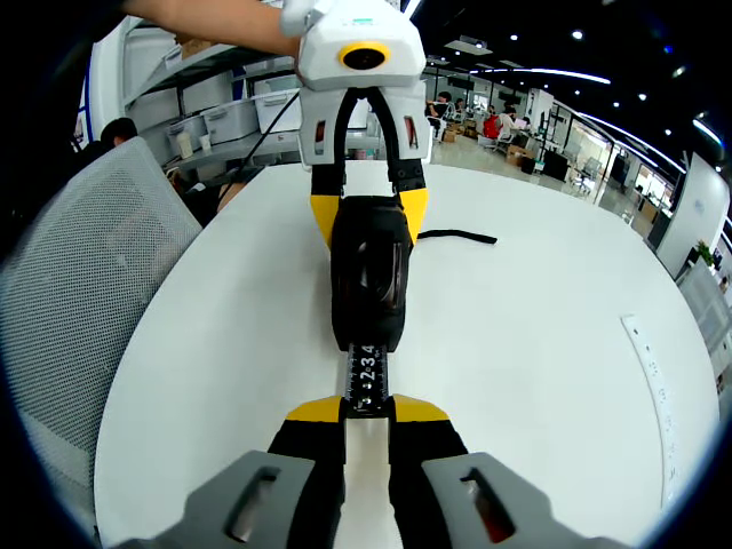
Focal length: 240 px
How far is point [445, 132] away from point [455, 247]?
A) 1299 mm B) 2481 mm C) 4739 mm
=> C
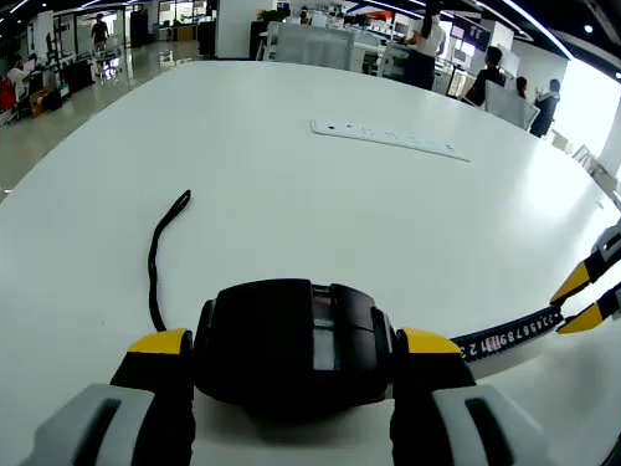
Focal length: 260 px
How far is point [470, 127] away from point [215, 14]?
A) 5764 mm B) 3699 mm C) 8983 mm
=> A
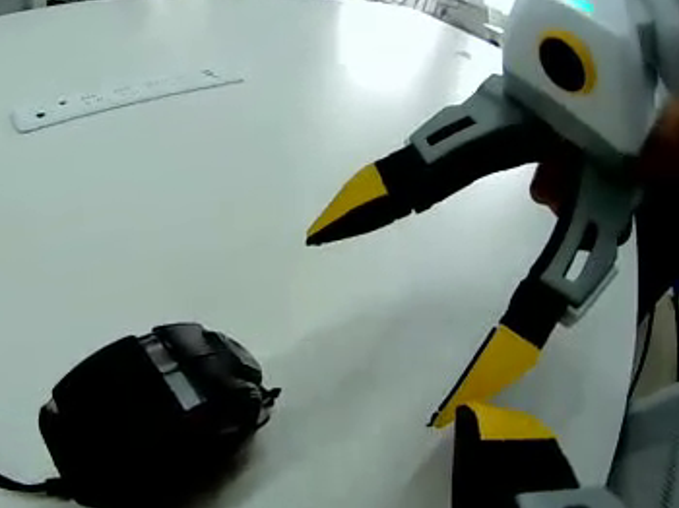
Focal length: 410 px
How far is point [338, 57] away from point [136, 189]?
A) 80 mm B) 286 mm C) 151 mm D) 543 mm
=> D
